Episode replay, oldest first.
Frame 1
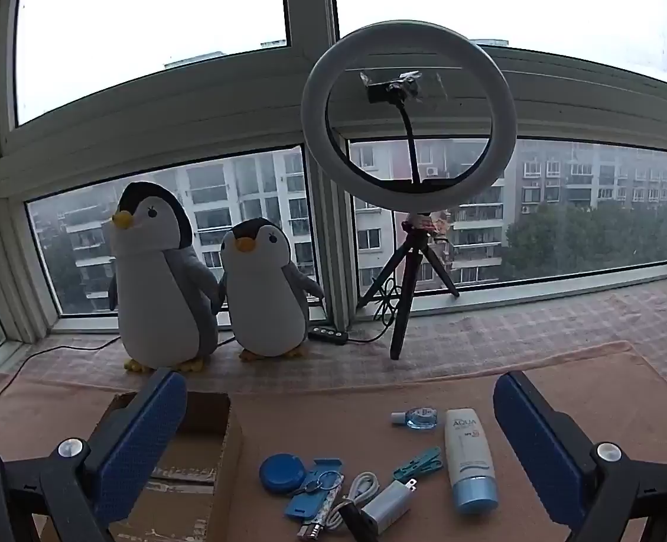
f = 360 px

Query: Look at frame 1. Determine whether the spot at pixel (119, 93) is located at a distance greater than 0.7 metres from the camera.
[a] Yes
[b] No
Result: [b]
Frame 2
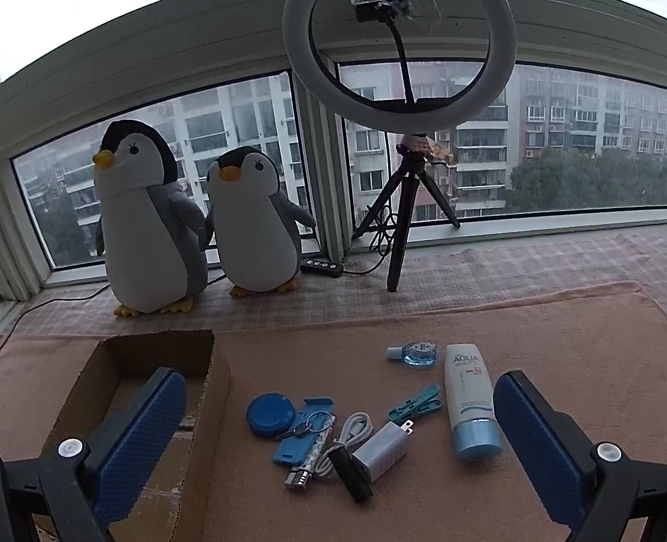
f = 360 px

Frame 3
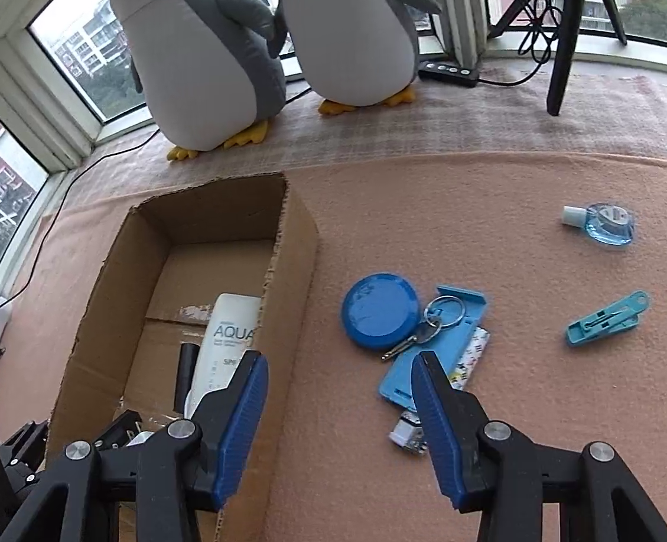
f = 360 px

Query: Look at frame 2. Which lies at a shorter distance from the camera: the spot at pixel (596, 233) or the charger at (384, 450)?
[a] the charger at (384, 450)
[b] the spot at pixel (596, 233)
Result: [a]
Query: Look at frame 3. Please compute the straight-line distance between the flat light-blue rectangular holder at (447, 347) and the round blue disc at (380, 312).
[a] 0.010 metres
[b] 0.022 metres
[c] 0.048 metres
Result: [c]
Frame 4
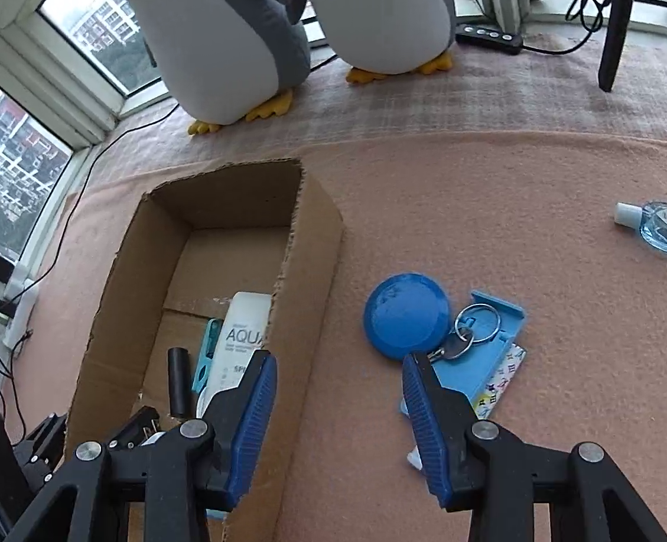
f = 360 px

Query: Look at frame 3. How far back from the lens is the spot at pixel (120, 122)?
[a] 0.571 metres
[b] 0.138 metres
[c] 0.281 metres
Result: [a]
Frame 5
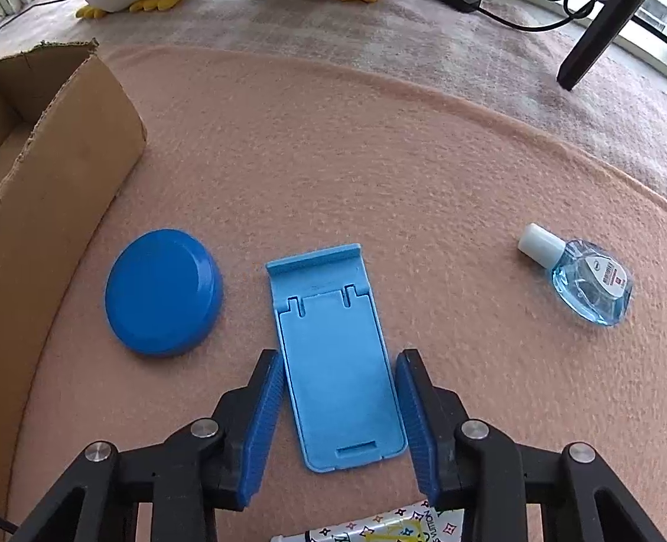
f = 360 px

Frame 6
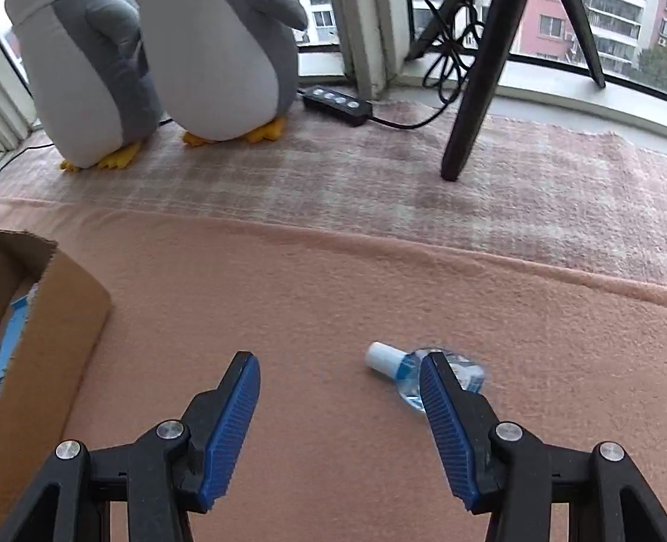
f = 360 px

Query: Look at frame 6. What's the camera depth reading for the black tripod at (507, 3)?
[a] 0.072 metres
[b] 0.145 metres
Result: [b]
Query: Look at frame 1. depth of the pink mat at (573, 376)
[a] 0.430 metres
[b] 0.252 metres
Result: [a]
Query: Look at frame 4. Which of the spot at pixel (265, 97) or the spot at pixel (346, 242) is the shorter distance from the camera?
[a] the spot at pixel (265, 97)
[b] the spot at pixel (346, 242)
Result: [b]
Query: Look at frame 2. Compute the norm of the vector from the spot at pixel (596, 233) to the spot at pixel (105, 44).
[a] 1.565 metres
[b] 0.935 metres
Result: [b]
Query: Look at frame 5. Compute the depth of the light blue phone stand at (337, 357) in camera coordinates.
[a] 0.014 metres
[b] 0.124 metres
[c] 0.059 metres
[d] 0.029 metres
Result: [b]
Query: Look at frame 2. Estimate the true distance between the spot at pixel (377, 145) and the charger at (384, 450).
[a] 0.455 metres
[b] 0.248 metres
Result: [a]
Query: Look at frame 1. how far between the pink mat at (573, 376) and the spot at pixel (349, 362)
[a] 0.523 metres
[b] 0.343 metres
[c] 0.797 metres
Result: [b]
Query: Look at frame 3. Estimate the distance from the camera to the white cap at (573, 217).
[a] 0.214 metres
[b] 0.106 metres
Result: [a]
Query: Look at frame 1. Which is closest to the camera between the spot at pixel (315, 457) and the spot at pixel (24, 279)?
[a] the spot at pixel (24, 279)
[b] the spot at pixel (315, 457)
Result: [b]
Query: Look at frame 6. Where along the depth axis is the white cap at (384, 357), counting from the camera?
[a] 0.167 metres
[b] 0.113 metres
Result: [a]
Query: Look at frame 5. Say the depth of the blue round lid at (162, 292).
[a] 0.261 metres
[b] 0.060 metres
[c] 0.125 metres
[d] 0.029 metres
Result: [c]
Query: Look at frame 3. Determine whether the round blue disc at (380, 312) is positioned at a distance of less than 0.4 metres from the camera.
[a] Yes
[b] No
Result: [a]
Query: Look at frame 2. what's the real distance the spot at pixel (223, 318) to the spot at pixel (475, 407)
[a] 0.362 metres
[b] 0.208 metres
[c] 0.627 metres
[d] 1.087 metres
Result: [a]
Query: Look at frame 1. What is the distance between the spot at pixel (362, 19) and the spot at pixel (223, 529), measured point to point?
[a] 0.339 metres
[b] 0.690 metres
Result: [b]
